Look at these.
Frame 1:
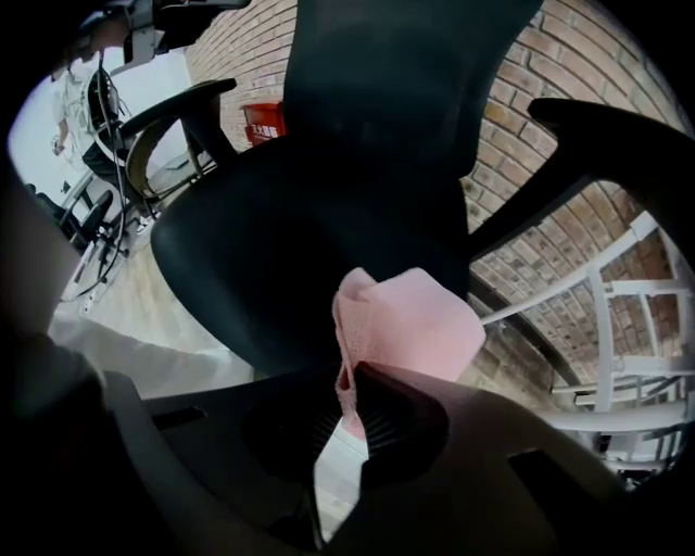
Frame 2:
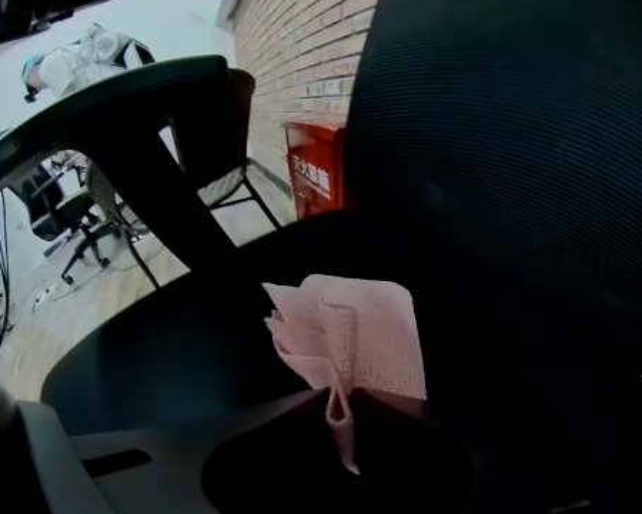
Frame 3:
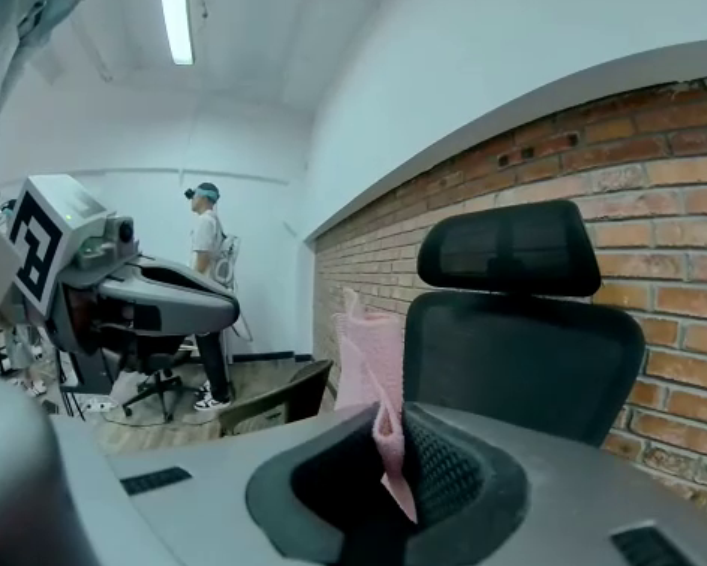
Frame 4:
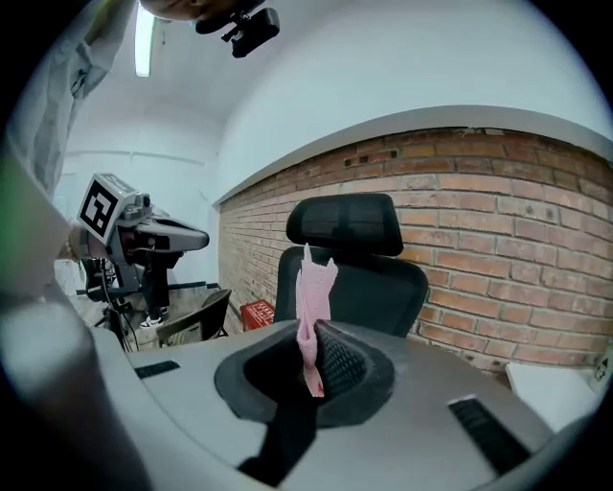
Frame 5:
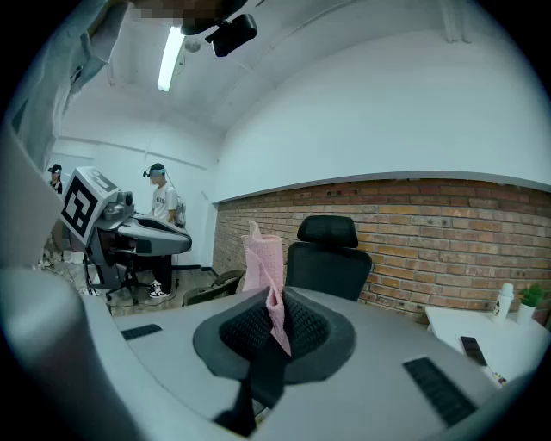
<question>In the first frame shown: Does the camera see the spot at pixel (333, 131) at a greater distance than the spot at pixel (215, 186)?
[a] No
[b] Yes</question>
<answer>[b]</answer>
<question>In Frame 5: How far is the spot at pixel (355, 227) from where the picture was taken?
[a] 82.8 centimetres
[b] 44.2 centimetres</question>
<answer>[a]</answer>
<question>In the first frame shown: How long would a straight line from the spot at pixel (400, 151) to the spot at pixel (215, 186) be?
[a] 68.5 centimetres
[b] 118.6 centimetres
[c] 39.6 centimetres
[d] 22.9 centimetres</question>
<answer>[c]</answer>
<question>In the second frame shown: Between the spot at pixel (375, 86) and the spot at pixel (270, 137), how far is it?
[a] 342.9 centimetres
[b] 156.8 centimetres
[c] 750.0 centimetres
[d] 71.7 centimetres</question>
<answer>[b]</answer>
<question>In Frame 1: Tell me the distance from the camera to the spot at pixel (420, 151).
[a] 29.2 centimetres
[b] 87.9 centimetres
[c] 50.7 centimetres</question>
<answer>[a]</answer>
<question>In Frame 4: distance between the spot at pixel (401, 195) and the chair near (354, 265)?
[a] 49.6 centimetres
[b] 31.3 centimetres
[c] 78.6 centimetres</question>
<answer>[b]</answer>
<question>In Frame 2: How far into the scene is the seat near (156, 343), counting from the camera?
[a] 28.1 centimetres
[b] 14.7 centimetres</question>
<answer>[b]</answer>
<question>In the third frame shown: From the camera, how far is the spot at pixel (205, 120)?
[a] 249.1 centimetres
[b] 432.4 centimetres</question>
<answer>[a]</answer>
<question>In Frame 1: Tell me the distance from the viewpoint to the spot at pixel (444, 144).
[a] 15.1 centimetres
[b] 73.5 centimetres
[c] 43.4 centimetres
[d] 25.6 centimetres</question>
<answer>[d]</answer>
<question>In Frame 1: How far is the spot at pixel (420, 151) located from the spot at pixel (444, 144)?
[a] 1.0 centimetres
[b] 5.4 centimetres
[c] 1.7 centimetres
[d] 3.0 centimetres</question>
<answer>[b]</answer>
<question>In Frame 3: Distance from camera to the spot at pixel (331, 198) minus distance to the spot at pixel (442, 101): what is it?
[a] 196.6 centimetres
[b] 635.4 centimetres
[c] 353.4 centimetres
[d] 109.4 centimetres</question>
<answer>[d]</answer>
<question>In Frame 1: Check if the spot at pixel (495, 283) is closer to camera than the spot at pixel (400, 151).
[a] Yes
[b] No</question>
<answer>[b]</answer>
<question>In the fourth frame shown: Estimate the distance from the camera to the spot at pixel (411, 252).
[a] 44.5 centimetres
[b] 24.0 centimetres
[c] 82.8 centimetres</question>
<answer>[a]</answer>
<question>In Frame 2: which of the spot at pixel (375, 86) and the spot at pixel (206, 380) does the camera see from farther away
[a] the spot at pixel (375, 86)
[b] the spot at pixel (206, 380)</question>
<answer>[a]</answer>
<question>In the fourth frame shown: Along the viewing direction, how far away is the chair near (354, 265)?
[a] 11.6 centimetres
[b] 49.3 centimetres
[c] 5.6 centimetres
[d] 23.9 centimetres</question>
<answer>[b]</answer>
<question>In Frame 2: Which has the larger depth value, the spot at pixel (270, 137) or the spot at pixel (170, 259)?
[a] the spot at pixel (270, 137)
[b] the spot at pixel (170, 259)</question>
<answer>[a]</answer>
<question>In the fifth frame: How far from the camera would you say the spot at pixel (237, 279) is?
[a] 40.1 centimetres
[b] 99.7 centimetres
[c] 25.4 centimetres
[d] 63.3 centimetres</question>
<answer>[b]</answer>
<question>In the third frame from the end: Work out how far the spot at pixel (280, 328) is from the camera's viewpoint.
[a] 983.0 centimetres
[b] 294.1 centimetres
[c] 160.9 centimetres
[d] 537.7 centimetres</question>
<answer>[b]</answer>
